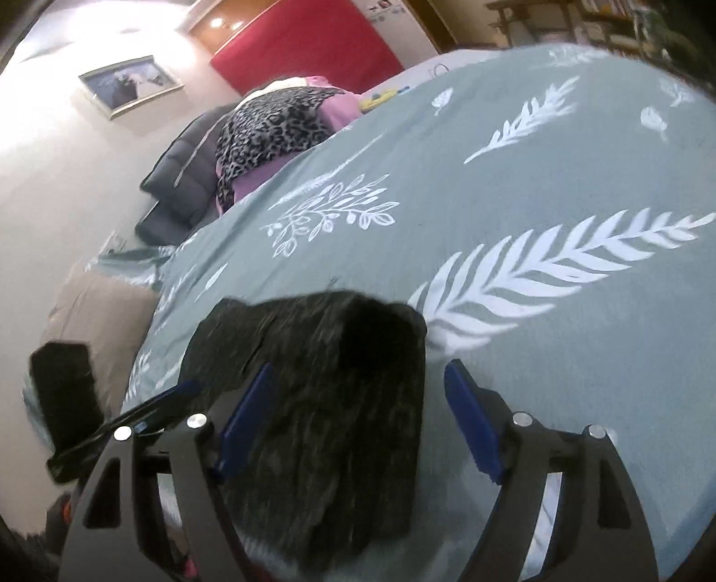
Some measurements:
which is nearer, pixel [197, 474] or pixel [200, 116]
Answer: pixel [197, 474]
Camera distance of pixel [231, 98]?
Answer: ~248.9 centimeters
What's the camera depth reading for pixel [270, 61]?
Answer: ~234.6 centimeters
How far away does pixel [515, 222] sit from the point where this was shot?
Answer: ~21.6 centimeters
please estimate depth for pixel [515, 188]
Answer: ~23.8 centimeters
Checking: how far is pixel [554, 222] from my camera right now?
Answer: ~18.9 centimeters
